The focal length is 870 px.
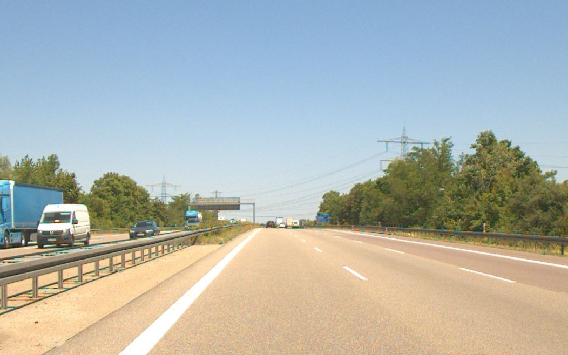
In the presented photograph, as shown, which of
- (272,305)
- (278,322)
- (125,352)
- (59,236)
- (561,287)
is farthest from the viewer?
(59,236)

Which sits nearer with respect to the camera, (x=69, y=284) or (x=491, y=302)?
(x=491, y=302)

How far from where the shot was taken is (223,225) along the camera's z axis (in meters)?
73.5

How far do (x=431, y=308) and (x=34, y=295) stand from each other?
7817 mm

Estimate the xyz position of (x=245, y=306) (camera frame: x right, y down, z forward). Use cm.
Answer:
(-65, 210, 1489)

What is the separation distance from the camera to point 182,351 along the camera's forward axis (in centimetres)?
989

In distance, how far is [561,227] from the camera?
159ft

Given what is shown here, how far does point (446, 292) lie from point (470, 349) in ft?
26.9

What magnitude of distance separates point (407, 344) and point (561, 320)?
4.00 meters

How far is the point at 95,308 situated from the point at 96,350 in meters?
4.94

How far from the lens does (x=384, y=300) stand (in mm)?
16021

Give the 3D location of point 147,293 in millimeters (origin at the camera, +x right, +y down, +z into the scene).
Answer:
(-2723, 2211, 17428)

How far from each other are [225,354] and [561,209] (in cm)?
4538

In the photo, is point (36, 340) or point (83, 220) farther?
point (83, 220)

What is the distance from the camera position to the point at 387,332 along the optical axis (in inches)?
457

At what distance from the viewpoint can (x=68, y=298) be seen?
16640mm

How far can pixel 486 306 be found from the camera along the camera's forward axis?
50.8 ft

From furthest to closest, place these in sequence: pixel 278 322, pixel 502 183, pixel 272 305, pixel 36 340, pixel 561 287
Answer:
1. pixel 502 183
2. pixel 561 287
3. pixel 272 305
4. pixel 278 322
5. pixel 36 340

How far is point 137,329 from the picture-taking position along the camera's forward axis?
11.8m

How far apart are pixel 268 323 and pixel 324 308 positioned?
229cm

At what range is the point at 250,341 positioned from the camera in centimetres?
1058

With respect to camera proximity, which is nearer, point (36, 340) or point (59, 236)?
point (36, 340)

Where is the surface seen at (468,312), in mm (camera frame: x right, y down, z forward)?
(3062, 2143, 14357)
